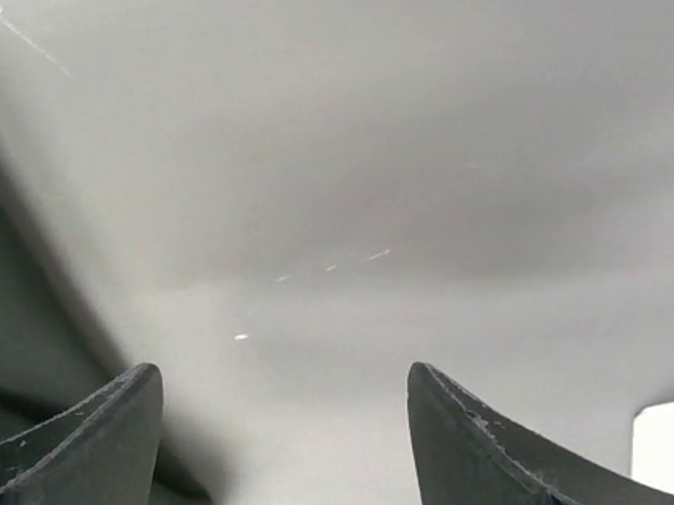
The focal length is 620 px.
How do the spot at <295, 289> and the spot at <56, 441> compare, which is closer to the camera? Tell me briefly. The spot at <56, 441> is nearer the lens.
what is distance between the spot at <56, 441> and the spot at <295, 289>
No need to be exact. Tell me briefly. Close to 93 millimeters.
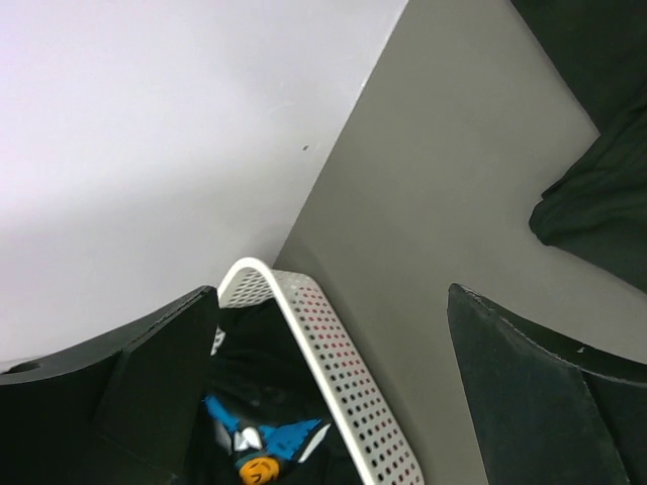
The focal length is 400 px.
How do the spot at <149, 114> and the spot at <390, 243> compare, which is closer to the camera? Tell me briefly. The spot at <149, 114> is nearer the lens.
what is distance between the spot at <382, 295> and the spot at <149, 114>
No need to be exact. Tell me briefly. Close to 282 millimeters.
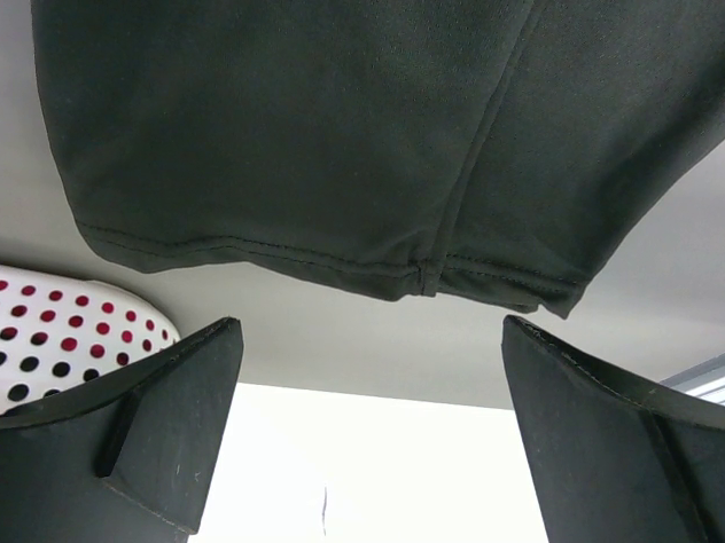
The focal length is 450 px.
How do the spot at <466, 162> and the spot at <607, 506> compare, which is closer to the camera? Tell me briefly. The spot at <607, 506> is nearer the lens.
what is distance between the spot at <217, 152> and the spot at <16, 262>
No need to be exact. Tell me briefly. Close to 146 millimeters.
